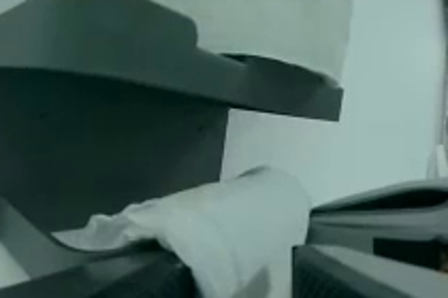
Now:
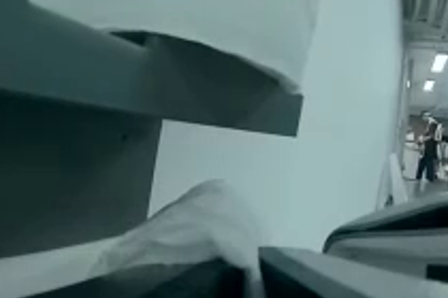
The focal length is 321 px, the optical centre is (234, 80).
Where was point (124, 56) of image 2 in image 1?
[233, 68]
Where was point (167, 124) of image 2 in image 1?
[234, 115]
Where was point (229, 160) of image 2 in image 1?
[282, 148]
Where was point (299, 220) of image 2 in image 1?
hidden
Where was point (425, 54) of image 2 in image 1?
out of view
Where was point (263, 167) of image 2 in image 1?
[311, 155]
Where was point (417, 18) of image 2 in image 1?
out of view
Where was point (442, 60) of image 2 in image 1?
out of view
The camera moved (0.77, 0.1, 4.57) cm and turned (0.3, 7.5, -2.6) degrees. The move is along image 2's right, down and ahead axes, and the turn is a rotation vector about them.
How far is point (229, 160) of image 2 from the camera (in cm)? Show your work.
Match in image 1: (282, 148)
Lens distortion: small
Without the rotation = (282, 148) rotated by (-0.3, -7.5, 2.6) degrees = (237, 150)
Parallax in y = 150 − 160 = -10 px
Pixels from centre = 150 − 80 = 70 px
Depth = (focal length × move down − pixels from centre × move ahead) / parallax = (321 × 0.1 − 70 × 4.57) / (-10) = (32.1 − 319.9) / (-10) = -287.8 / (-10) = 28.8 cm
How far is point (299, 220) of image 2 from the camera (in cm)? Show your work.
Match in image 1: hidden, so can't triangulate
Depth by eye ≈ 50.1 cm
